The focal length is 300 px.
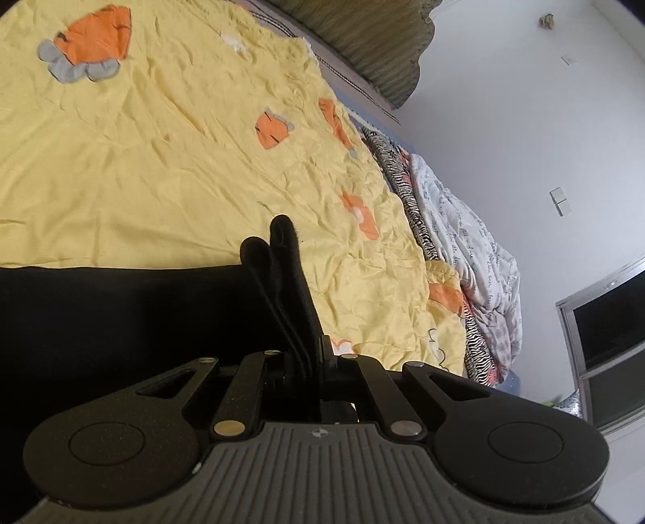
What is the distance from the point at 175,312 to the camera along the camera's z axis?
0.549 ft

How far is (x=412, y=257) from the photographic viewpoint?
587 millimetres

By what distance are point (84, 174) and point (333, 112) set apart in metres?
0.609

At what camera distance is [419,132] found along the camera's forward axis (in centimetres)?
172.4

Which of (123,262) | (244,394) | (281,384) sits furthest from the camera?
(123,262)

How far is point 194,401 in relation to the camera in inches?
2.76

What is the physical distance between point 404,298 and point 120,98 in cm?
45.1

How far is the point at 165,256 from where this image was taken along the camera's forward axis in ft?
0.607

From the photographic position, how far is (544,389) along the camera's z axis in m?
1.472

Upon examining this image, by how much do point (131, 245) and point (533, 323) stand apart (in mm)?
2005

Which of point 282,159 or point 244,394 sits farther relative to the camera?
point 282,159

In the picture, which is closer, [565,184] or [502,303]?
[502,303]

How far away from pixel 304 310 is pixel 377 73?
181.8cm

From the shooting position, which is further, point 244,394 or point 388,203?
point 388,203

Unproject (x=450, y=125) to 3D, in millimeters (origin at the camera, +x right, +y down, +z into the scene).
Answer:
(823, -929, 1616)

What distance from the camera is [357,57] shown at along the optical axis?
51.72 inches

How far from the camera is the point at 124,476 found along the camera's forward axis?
40mm

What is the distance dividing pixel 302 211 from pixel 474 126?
1767 millimetres

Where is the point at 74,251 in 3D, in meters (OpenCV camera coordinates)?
(-0.143, -0.012, 0.133)

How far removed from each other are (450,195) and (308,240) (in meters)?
0.944

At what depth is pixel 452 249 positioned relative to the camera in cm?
83.2

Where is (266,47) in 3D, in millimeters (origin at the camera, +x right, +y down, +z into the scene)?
(-106, -449, 474)

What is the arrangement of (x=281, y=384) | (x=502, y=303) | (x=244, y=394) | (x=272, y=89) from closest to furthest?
(x=244, y=394) → (x=281, y=384) → (x=272, y=89) → (x=502, y=303)
